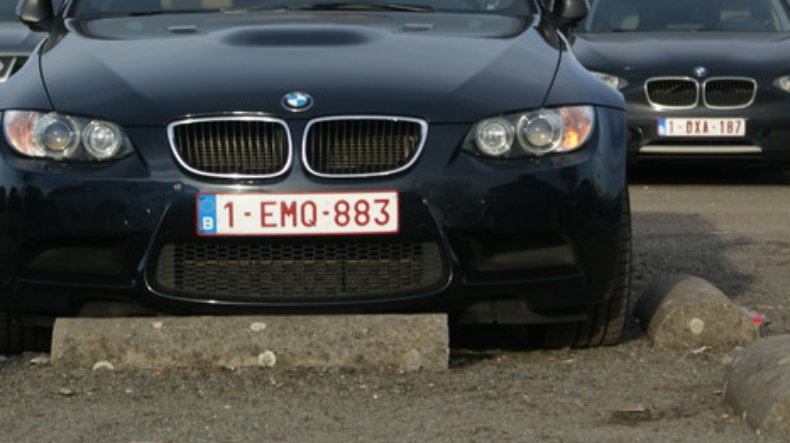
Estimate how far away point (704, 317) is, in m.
5.594
